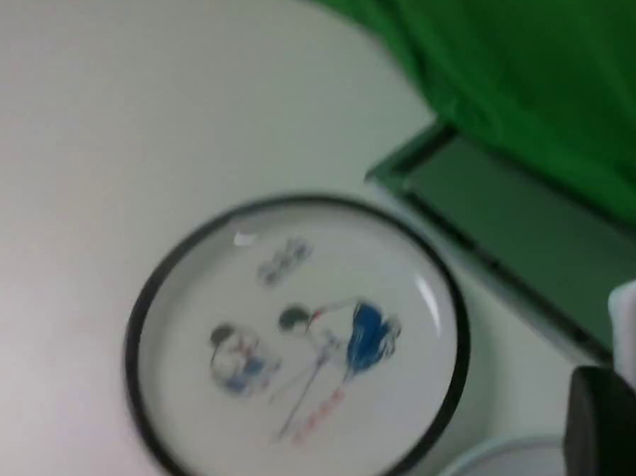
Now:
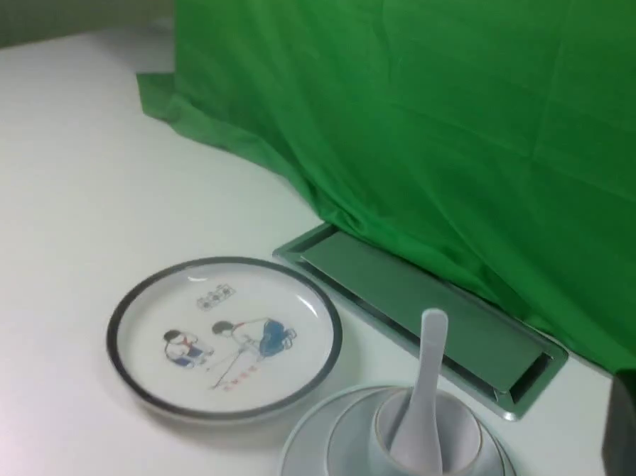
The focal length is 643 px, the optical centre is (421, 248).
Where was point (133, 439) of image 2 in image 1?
out of view
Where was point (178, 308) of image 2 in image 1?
[231, 285]
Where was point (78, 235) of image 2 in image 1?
[97, 159]
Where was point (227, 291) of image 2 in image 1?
[301, 250]
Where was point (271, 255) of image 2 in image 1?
[363, 182]
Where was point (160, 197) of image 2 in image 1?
[209, 95]
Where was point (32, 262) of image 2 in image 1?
[34, 204]
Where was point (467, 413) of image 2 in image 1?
out of view
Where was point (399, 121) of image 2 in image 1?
out of view
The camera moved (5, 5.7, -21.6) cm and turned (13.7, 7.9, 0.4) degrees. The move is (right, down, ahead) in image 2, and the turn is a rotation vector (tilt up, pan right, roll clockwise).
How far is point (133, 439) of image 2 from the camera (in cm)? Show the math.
Same point in image 1: out of view, so can't triangulate
Depth ≈ 47.4 cm
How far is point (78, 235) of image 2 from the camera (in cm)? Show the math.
Same point in image 1: (97, 159)
Lens distortion: small
Corrected for the turn = (97, 159) rotated by (-13.7, -7.9, -0.4) degrees = (-22, 316)
Disparity in x = -22 − 78 = -100 px
Pixels from centre = -22 − 421 = -443 px
Depth = (focal length × move right − pixels from centre × move ahead) ÷ disparity = (643 × 5 − (-443) × (-21.6)) ÷ (-100) = (3215 − 9568.8) ÷ (-100) = -6353.8 ÷ (-100) = 63.5 cm
